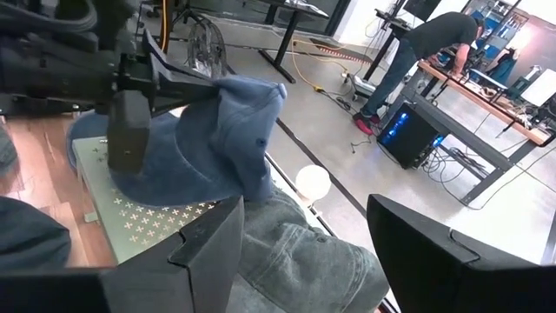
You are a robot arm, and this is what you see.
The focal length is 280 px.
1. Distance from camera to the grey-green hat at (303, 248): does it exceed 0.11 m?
yes
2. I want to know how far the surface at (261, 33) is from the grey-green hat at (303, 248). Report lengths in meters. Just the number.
4.23
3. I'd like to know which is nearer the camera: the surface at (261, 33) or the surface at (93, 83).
surface at (93, 83)
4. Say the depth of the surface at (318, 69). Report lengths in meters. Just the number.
3.83
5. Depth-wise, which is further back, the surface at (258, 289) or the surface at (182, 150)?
surface at (182, 150)
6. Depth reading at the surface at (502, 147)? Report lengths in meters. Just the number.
2.51
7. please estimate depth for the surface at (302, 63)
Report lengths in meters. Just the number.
3.78
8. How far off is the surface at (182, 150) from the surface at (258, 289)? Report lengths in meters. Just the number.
0.16
